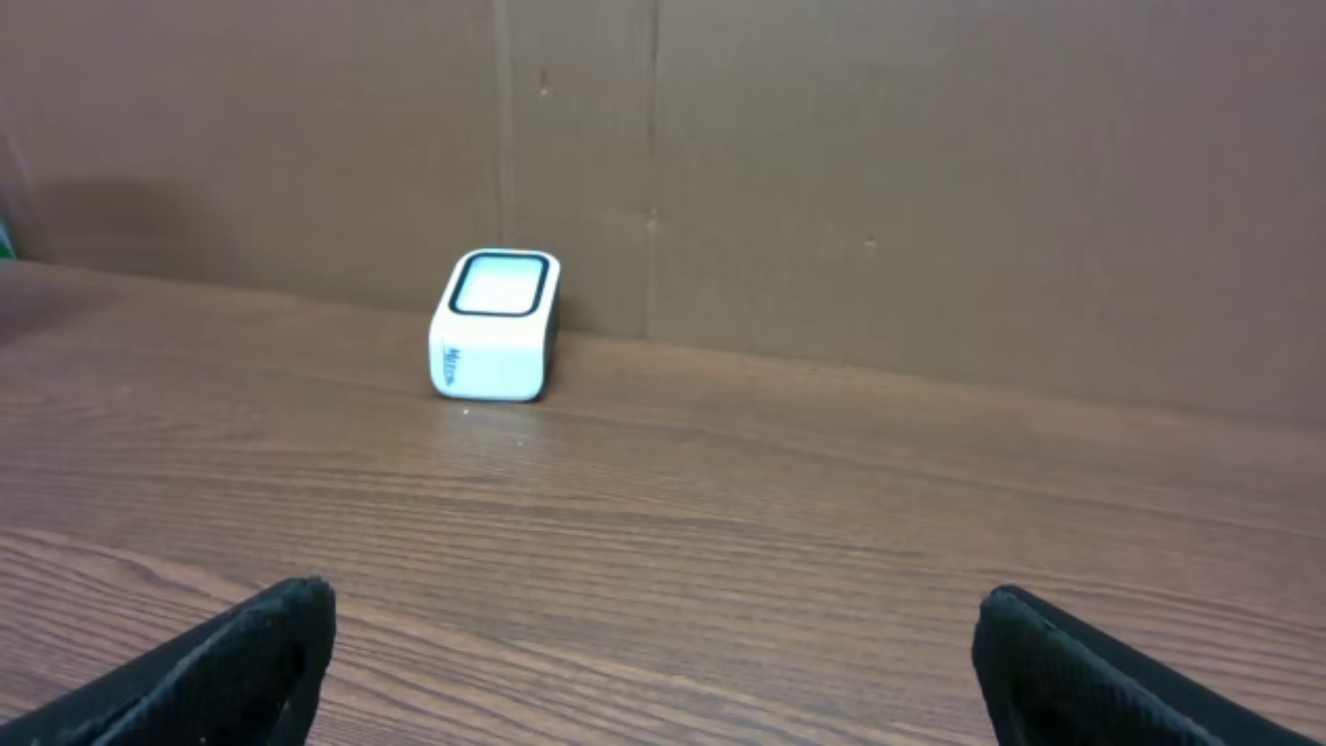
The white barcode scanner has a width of 96 mm.
